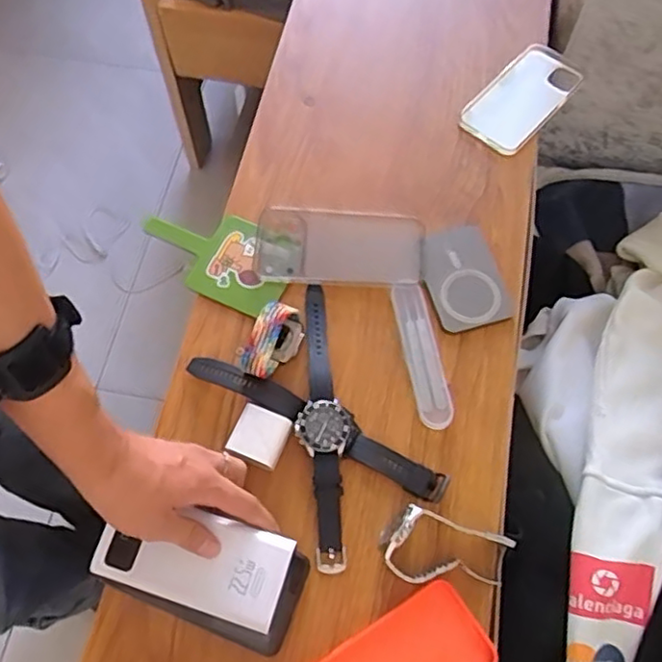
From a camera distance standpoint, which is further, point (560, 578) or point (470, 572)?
point (560, 578)

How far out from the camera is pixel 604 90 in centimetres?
76.3

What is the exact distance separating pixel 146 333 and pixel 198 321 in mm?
755

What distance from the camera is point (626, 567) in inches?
21.28

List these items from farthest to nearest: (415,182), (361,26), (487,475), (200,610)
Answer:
1. (361,26)
2. (415,182)
3. (487,475)
4. (200,610)

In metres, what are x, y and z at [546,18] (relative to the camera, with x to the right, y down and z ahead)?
(0.249, -0.362, 0.740)

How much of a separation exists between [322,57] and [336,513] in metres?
0.518

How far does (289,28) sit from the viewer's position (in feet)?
2.507

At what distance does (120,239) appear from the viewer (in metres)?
1.397

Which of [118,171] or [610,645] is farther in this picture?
[118,171]

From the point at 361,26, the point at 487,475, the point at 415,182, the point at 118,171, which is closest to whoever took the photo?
the point at 487,475

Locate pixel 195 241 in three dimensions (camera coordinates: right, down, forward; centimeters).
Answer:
(-13.3, -8.7, 62.6)

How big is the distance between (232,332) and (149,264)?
827mm

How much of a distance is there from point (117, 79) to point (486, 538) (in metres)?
1.446

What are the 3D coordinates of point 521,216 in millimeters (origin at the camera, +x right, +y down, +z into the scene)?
(187, -112, 625)

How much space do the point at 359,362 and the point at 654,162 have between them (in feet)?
1.843

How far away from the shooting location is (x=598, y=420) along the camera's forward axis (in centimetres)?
60.9

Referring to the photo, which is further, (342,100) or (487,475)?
(342,100)

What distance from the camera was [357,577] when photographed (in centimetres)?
50.5

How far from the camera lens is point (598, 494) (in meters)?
0.572

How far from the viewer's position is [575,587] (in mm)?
545

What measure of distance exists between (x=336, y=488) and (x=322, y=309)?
166 mm

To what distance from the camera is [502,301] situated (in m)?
0.586
